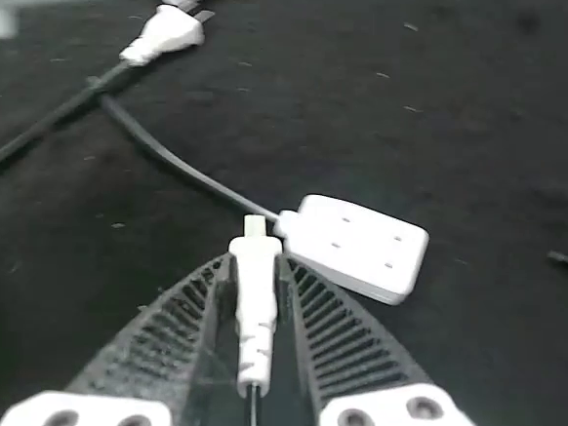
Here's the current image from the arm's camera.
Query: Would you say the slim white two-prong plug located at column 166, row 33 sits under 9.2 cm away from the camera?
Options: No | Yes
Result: No
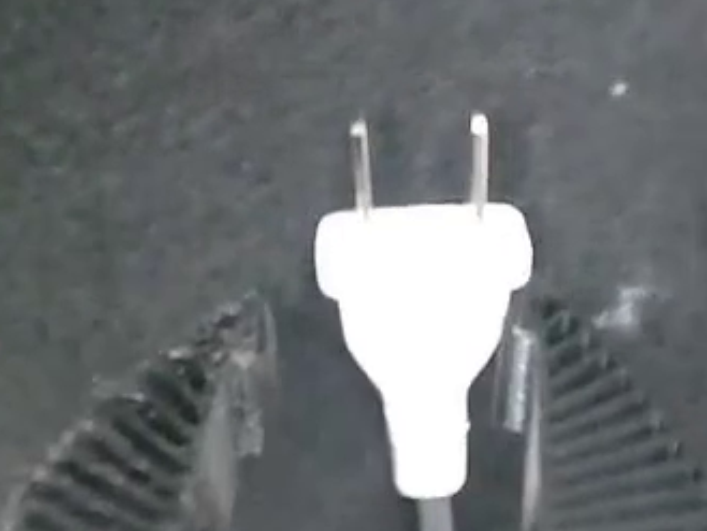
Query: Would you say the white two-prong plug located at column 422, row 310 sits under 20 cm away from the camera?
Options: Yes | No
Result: Yes
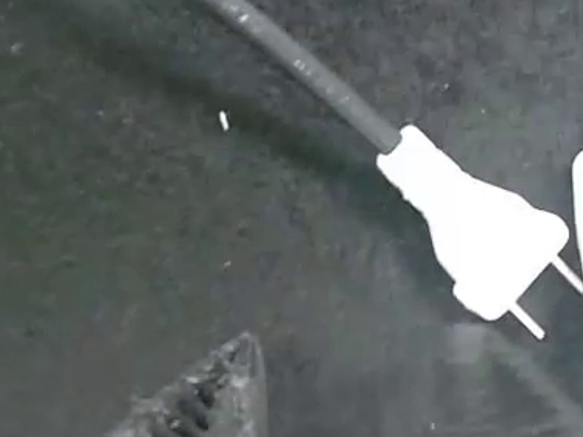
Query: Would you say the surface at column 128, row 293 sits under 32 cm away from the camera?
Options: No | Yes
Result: Yes
